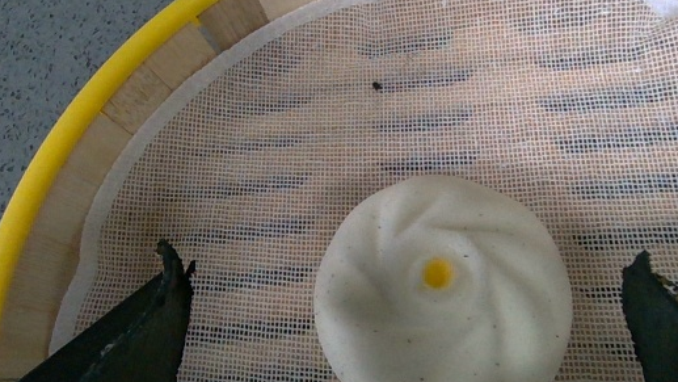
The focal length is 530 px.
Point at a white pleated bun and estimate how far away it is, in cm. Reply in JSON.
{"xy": [442, 305], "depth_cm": 10.2}
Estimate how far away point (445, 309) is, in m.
0.101
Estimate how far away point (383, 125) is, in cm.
15.6
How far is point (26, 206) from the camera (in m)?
0.122
